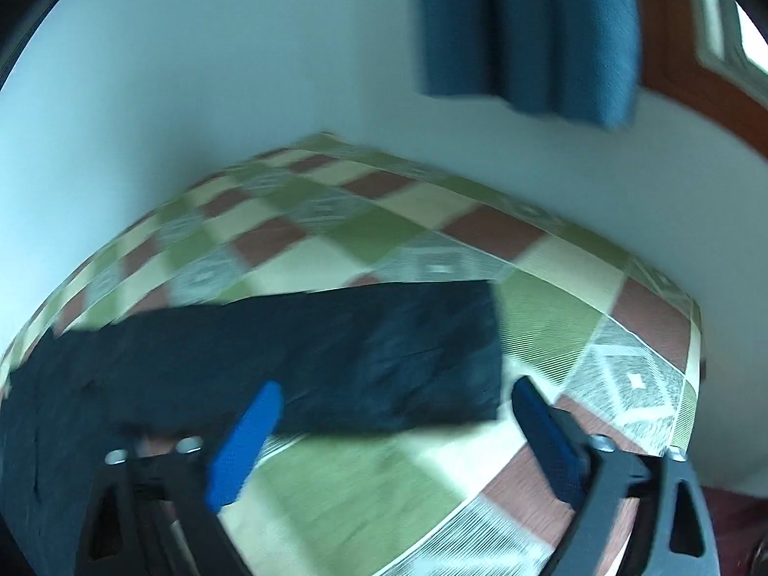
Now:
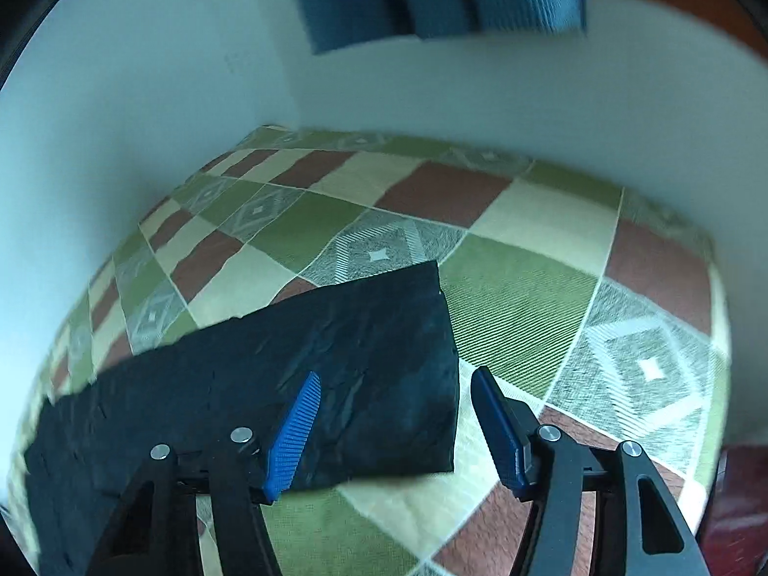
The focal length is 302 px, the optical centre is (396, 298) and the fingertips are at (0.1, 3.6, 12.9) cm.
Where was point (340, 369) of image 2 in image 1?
[416, 343]
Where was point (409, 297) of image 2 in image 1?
[472, 301]
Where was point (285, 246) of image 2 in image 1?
[353, 244]
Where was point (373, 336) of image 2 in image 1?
[443, 324]
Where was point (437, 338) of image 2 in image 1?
[493, 332]
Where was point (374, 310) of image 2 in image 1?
[444, 306]
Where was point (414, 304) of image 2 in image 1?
[477, 307]
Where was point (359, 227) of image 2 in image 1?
[422, 244]
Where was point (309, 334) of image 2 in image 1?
[386, 315]
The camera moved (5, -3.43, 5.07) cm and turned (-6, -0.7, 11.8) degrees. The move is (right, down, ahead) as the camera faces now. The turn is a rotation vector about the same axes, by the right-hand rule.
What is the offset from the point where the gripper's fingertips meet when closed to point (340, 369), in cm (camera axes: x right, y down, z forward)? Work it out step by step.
In image 1: (416, 343)
Lens distortion: small
Corrected for the turn = (416, 343) rotated by (6, 0.7, -11.8) degrees = (425, 306)
Shift in x = 425 - 340 = 85 px
Pixels from centre = 425 - 396 = 29 px
Depth = (focal length · move right - pixels from centre · move ahead) / shift = (302 · 5 - 29 · 5.07) / 85 = (1510 - 147.03) / 85 = 1362.97 / 85 = 16.0 cm
Right of the camera = (x - centre x) · depth / focal length = (340 - 396) · 16.0 / 302 = -3.0 cm
Down from the camera = (y - centre y) · depth / focal length = (369 - 298) · 16.0 / 302 = 3.8 cm
From the fingertips = (right, down, depth) - fingertips = (-3.0, 3.8, 16.0) - (0.1, 3.6, 12.9) = (-3.1, 0.2, 3.1) cm
Between the fingers? no
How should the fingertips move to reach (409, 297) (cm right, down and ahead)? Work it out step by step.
In image 1: (472, 301)
Lens distortion: small
Corrected for the turn = (472, 301) rotated by (6, 0.7, -11.8) degrees = (472, 253)
Shift in x = 472 - 409 = 63 px
Pixels from centre = 472 - 396 = 76 px
Depth = (focal length · move right - pixels from centre · move ahead) / shift = (302 · 5 - 76 · 5.07) / 63 = (1510 - 385.32) / 63 = 1124.68 / 63 = 17.9 cm
Right of the camera = (x - centre x) · depth / focal length = (409 - 396) · 17.9 / 302 = 0.8 cm
Down from the camera = (y - centre y) · depth / focal length = (297 - 298) · 17.9 / 302 = -0.1 cm
From the fingertips = (right, down, depth) - fingertips = (0.8, -0.1, 17.9) - (0.1, 3.6, 12.9) = (0.7, -3.7, 5.0) cm
Between the fingers? no
